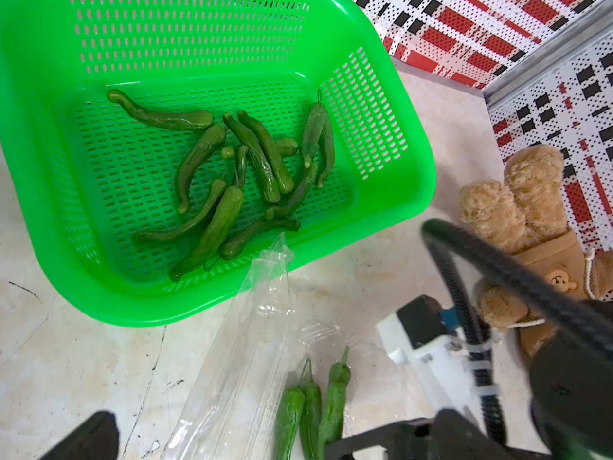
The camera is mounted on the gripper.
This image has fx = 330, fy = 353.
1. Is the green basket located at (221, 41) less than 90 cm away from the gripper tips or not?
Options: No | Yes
Yes
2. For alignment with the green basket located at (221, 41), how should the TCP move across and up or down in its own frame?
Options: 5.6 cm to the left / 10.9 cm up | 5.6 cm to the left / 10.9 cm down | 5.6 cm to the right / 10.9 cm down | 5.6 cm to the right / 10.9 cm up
5.6 cm to the left / 10.9 cm up
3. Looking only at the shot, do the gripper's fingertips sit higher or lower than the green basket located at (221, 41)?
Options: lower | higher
lower
